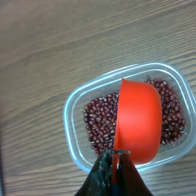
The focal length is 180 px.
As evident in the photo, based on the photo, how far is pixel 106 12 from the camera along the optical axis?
12.81 inches

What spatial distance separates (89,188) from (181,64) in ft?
0.837

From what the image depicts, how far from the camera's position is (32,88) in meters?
0.355

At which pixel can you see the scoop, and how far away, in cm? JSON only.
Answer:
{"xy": [138, 120], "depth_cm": 12.1}

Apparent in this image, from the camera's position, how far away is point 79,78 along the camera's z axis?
322mm

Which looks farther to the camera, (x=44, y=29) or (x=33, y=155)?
(x=44, y=29)

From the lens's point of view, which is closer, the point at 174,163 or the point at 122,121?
the point at 122,121

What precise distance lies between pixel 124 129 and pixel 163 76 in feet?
0.424

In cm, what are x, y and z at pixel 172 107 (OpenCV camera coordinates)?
(9.7, 1.3, 22.2)

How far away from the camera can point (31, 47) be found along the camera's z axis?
14.74 inches

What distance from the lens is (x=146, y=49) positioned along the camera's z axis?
0.286 metres

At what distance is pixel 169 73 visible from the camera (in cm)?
20.3

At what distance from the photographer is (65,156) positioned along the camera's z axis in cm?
30.6

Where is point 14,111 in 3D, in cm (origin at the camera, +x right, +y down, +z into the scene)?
(-15.9, 2.6, 36.1)

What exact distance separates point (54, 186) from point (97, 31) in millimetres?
280

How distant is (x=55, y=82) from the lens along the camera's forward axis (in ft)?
1.109

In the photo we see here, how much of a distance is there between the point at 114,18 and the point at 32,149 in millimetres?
279

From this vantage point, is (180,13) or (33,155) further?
(33,155)
